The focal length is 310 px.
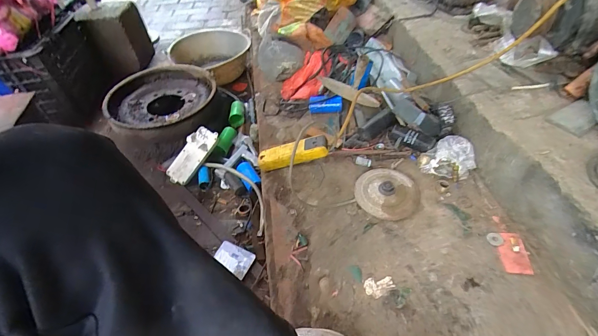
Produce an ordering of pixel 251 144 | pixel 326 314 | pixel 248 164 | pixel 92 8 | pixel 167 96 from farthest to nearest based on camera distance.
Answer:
pixel 92 8 > pixel 167 96 > pixel 251 144 > pixel 248 164 > pixel 326 314

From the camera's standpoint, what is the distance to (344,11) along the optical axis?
45.40 inches

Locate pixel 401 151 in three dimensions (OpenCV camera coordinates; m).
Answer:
(0.274, -0.044, 0.839)

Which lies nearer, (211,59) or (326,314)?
(326,314)

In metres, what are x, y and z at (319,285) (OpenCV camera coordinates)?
(0.041, 0.231, 0.615)

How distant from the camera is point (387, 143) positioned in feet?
2.824

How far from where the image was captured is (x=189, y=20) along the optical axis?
2.349m

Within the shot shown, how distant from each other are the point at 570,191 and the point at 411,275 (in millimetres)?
306

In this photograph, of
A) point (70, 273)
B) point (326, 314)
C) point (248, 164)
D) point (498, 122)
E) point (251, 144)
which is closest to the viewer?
point (70, 273)

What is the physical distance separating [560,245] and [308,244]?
1.530 ft

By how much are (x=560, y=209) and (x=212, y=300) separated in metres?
0.609

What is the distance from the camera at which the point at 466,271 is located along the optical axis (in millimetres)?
609

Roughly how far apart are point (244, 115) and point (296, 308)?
0.830m

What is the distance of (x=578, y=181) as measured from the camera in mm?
531

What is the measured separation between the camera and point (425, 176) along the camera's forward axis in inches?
30.78

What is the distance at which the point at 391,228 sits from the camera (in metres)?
0.687

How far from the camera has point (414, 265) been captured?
62.6 centimetres

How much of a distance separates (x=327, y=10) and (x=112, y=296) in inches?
43.47

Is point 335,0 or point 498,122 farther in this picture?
point 335,0

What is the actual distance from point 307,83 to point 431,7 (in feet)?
1.751

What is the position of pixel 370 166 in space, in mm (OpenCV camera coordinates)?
(186, -3, 811)

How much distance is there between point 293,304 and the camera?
24.35 inches
